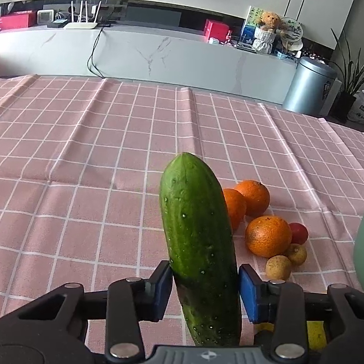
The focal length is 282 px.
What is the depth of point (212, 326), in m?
0.139
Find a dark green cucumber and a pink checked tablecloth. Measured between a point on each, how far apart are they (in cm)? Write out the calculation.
Dark green cucumber: at (199, 237), depth ≈ 12.6 cm
Pink checked tablecloth: at (56, 184), depth ≈ 29.4 cm
Offset in the image plane ≈ 17.6 cm
Depth offset = 29.4 - 12.6 = 16.8 cm
Straight-line distance = sqrt(offset in the image plane^2 + depth offset^2) = sqrt(17.6^2 + 16.8^2) = 24.3 cm
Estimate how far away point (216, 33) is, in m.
1.588
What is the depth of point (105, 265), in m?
0.239
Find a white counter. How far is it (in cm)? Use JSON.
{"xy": [169, 59], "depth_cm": 154.3}
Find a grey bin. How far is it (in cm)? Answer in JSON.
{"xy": [311, 89], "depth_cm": 153.4}
